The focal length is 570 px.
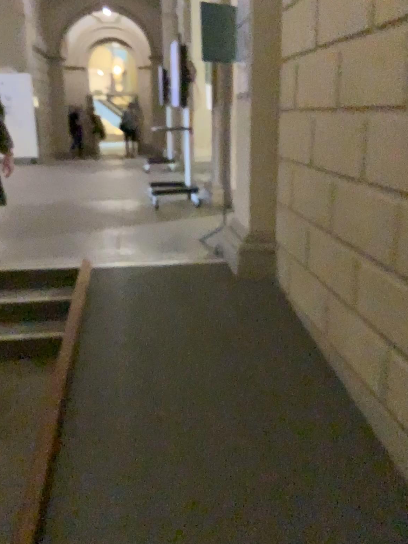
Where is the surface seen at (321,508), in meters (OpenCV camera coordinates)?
(0.39, 0.78, 1.90)

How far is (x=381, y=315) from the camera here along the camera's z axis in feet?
7.00

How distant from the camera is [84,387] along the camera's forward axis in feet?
8.43

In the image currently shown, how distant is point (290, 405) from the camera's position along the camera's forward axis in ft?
8.02

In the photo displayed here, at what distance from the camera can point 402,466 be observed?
201 cm

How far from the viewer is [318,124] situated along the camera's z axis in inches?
109

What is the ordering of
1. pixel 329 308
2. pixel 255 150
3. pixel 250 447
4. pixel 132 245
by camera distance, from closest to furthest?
pixel 250 447
pixel 329 308
pixel 255 150
pixel 132 245

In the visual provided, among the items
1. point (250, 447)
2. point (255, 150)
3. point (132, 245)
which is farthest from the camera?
point (132, 245)

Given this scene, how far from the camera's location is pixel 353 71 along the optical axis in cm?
229

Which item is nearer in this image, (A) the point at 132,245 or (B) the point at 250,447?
(B) the point at 250,447

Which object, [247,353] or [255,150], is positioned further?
[255,150]

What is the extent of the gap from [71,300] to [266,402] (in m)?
1.47

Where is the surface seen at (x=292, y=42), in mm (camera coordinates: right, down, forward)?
(493, -1277, 3145)

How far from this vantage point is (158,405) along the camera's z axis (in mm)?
2442

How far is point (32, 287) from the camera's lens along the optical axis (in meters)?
3.99

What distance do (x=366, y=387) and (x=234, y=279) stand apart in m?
1.60

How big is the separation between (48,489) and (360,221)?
60.9 inches

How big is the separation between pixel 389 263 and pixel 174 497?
1109 mm

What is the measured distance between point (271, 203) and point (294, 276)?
694mm

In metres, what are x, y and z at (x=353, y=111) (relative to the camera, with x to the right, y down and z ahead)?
(0.61, -0.66, 2.32)

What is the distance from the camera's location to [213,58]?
413 cm

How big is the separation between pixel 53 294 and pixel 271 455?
83.0 inches
